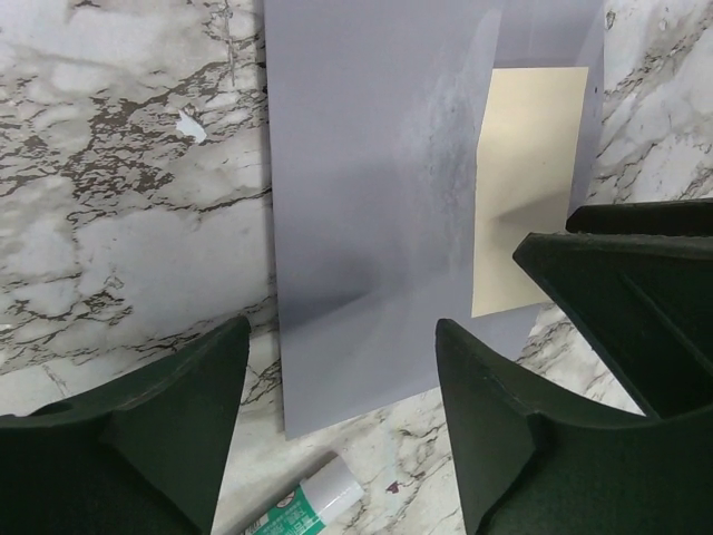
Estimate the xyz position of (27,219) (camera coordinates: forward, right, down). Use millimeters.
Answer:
(112, -87, -14)

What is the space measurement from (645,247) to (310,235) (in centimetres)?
10.8

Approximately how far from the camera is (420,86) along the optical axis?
0.503 feet

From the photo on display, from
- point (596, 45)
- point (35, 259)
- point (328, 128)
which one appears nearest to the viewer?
point (35, 259)

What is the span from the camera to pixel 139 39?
11.1 cm

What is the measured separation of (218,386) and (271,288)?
0.147 ft

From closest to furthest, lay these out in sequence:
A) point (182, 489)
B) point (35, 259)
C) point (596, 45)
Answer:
point (182, 489)
point (35, 259)
point (596, 45)

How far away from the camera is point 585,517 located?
0.06 meters

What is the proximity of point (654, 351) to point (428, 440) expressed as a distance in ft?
0.41

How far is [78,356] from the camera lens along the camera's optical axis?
130 mm

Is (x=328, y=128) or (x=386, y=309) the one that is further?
(x=386, y=309)

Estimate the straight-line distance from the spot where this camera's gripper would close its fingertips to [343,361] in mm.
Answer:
35

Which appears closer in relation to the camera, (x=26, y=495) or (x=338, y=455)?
(x=26, y=495)

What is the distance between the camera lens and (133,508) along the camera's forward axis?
0.243 ft

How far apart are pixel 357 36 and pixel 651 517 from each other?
0.14 meters

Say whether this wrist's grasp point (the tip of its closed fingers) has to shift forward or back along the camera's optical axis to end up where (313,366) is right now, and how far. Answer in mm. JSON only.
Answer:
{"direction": "forward", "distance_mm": 24}

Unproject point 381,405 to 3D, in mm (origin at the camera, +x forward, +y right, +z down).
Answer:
(200, 10, 61)

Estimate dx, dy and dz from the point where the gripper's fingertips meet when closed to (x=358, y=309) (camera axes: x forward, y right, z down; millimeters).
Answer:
(24, 6, -4)

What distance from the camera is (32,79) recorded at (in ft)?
0.34

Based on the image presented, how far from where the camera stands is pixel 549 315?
0.806ft

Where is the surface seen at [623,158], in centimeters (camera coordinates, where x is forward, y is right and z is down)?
(23.0, 14.0, -6.1)

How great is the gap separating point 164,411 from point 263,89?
0.09 meters

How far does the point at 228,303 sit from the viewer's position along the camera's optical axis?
0.485ft

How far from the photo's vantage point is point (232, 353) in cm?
12.9

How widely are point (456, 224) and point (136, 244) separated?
11.9cm

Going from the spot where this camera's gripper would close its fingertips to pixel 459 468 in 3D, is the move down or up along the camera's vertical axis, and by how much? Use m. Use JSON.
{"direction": "down", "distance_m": 0.032}

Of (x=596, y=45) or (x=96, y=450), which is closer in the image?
(x=96, y=450)
